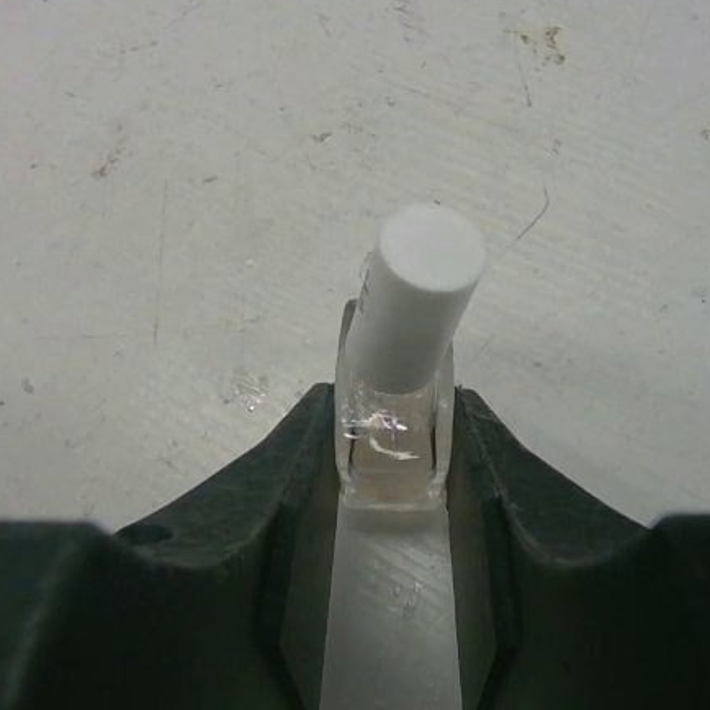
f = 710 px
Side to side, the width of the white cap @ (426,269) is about 1.5 centimeters.
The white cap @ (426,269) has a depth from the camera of 9.5 centimeters.
